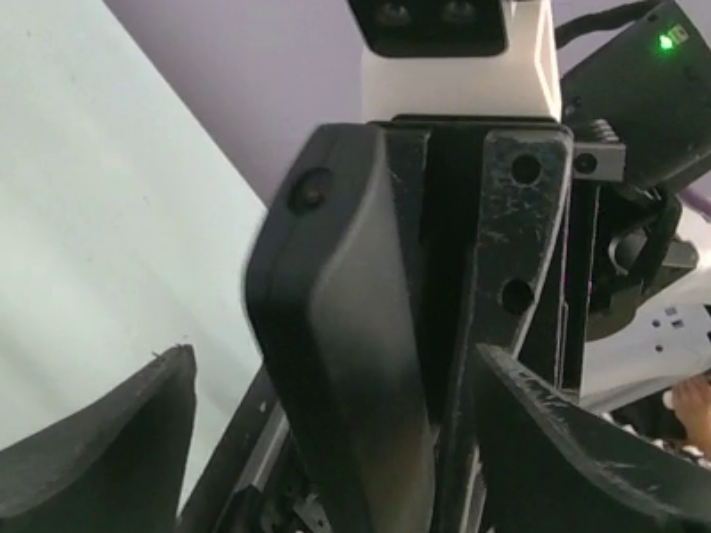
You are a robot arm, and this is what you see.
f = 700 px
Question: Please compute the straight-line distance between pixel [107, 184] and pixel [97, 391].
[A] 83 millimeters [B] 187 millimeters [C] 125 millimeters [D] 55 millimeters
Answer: B

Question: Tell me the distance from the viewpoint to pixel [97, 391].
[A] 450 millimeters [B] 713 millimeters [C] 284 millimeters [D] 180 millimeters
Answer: A

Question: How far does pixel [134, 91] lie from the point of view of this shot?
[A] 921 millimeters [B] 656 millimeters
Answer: B

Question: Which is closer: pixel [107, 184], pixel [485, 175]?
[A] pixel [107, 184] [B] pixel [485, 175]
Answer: B

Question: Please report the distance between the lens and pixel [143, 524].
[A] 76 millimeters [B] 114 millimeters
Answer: B

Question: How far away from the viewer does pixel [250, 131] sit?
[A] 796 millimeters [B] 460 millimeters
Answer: A

